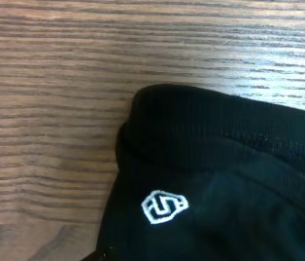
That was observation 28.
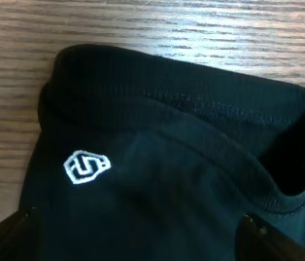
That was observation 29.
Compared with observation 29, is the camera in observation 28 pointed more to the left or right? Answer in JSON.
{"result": "left"}
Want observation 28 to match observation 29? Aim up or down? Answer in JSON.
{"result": "down"}
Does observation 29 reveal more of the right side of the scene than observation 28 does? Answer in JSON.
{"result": "yes"}
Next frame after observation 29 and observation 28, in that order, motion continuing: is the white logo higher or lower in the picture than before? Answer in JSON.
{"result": "lower"}
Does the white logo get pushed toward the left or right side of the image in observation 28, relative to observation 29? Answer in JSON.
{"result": "right"}
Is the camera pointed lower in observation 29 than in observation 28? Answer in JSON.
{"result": "yes"}
